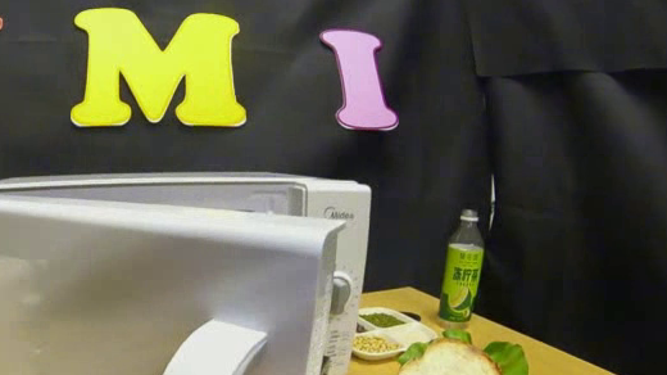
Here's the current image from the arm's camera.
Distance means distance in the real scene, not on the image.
<question>Tell me the distance between the spot at [504, 141] and the spot at [477, 12]. Tell me briefly.</question>
<answer>~45.3 centimeters</answer>
<question>What depth does the camera see the spot at [291, 109] at? Tell me briefly.</question>
<answer>The camera is 84.0 centimeters from the spot at [291, 109].</answer>
<question>The spot at [291, 109] and the spot at [295, 41]: distance? Tell me briefly.</question>
<answer>My estimate is 18.7 centimeters.</answer>
<question>Give me the depth of the spot at [371, 117]. Tell me briefly.</question>
<answer>92.9 centimeters, roughly.</answer>
<question>For this image, determine the depth of the spot at [234, 157]. Tell me briefly.</question>
<answer>I'd estimate 76.9 centimeters.</answer>
<question>How far does the camera sit from the spot at [504, 141]? Tell me briefly.</question>
<answer>The camera is 107.1 centimeters from the spot at [504, 141].</answer>
<question>How far off is the spot at [212, 48] from whoever took this picture? Tell me briefly.</question>
<answer>Its depth is about 76.6 centimeters.</answer>
<question>Out of the spot at [295, 41] and the spot at [477, 12], which one is the farther away? Tell me briefly.</question>
<answer>The spot at [477, 12].</answer>
